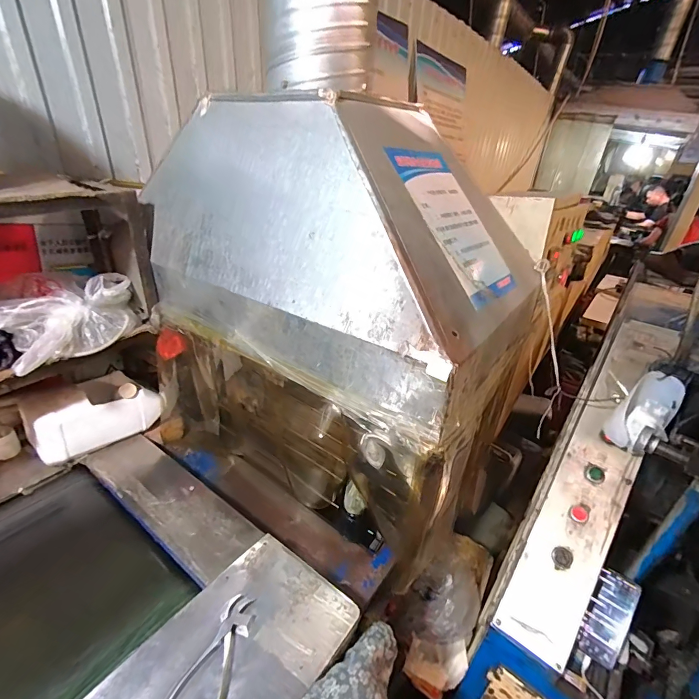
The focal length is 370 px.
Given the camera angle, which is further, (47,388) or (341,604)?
(47,388)

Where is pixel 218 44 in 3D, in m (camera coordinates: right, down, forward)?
(-0.367, -0.857, 1.047)

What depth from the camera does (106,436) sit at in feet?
2.904

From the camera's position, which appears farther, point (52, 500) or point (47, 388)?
point (47, 388)

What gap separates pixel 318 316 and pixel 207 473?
56.1 centimetres

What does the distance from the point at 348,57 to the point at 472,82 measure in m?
2.114

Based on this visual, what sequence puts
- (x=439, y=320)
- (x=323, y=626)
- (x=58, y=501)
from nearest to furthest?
(x=439, y=320) → (x=323, y=626) → (x=58, y=501)

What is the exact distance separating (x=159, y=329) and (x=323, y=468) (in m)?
0.491

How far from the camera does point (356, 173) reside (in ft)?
1.779

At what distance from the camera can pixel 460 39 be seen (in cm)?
196.2

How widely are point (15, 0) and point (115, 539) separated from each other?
42.29 inches

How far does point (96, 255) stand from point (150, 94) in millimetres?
437

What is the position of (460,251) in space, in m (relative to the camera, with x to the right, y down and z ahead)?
(0.182, -0.162, 0.614)

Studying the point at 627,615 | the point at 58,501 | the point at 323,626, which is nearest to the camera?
the point at 323,626

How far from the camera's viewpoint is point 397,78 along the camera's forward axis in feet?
5.320

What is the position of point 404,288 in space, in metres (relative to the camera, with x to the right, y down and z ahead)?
(0.076, -0.083, 0.511)

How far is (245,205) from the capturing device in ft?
2.209

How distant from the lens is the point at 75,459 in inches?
33.13

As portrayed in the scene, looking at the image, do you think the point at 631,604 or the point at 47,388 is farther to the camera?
the point at 47,388

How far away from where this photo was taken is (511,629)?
700 mm

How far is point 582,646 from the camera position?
2.315ft

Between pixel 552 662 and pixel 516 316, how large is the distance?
0.617 meters

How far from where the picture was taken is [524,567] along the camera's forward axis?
2.424 ft
